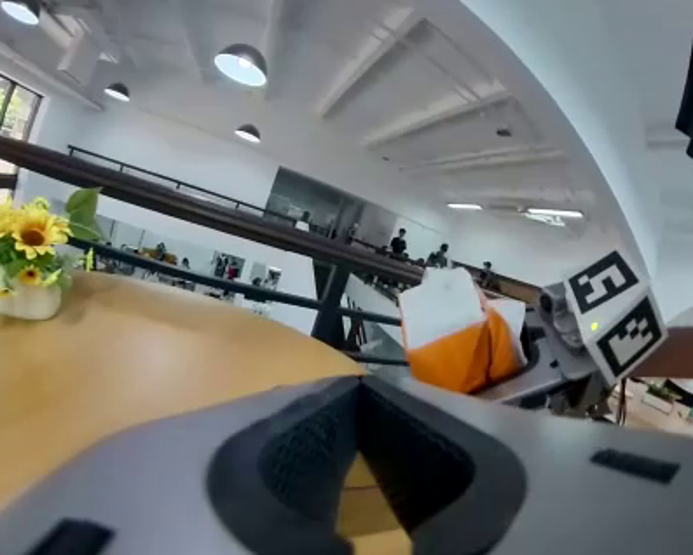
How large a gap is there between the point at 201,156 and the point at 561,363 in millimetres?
6120

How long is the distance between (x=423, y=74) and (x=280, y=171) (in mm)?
3519

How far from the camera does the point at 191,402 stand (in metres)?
0.314

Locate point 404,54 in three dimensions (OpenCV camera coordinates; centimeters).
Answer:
(74.6, -290.3, 270.5)

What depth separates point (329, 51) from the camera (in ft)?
10.062

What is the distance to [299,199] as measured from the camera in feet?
18.519

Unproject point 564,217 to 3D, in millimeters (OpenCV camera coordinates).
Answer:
(4244, -1087, 4133)

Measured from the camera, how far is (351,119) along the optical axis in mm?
4879

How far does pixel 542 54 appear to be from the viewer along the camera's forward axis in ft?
3.036

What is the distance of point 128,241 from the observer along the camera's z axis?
466.6cm

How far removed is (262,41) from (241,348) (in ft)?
14.564

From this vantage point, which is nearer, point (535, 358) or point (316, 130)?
point (535, 358)

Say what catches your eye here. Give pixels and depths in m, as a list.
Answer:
- packet [458, 337]: 0.186 m

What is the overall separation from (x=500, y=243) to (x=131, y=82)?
8.635 meters

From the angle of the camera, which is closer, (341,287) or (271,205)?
(341,287)

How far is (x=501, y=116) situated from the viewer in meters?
2.921

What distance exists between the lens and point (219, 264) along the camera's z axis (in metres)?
5.294

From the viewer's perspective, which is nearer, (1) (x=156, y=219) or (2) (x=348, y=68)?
(2) (x=348, y=68)
